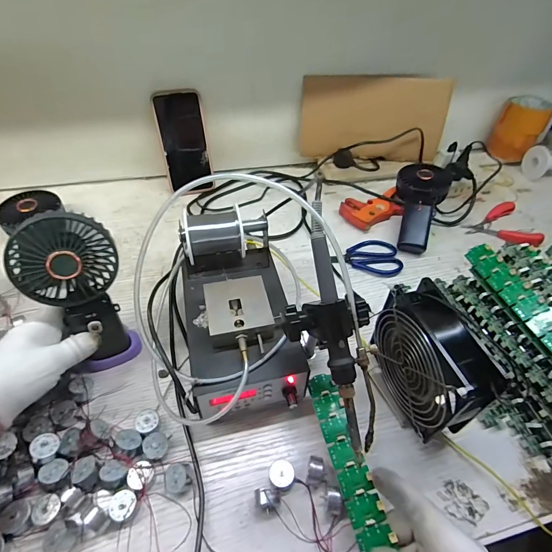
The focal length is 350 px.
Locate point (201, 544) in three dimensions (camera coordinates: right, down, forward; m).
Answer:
(-0.063, 0.228, 0.305)

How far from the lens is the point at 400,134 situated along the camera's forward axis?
0.653 m

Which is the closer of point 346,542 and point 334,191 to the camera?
point 346,542

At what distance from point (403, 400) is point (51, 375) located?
0.345m

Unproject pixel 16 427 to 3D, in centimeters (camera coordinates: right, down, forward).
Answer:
(-25.2, 14.6, 34.7)

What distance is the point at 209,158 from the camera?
24.55 inches

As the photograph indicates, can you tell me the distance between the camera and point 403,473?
0.346 m

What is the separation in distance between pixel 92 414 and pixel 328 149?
1.882 feet

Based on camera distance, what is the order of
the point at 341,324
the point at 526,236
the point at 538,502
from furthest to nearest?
1. the point at 526,236
2. the point at 538,502
3. the point at 341,324

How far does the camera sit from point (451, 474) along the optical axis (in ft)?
1.141

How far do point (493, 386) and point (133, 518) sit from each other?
0.324 metres

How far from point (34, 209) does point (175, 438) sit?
16.26 inches

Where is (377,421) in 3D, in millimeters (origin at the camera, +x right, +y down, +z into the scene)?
(109, 154, 376)

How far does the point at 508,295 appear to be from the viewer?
1.373 feet

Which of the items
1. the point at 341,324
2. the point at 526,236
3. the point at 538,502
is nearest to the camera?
the point at 341,324

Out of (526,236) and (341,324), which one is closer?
(341,324)

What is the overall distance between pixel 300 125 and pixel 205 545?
24.35 inches

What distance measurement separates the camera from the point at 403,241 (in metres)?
0.549

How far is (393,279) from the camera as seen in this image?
0.521 metres

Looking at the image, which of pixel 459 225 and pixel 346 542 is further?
pixel 459 225

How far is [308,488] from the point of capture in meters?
0.336

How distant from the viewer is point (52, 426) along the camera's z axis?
35.5cm

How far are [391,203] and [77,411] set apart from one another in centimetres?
54.9
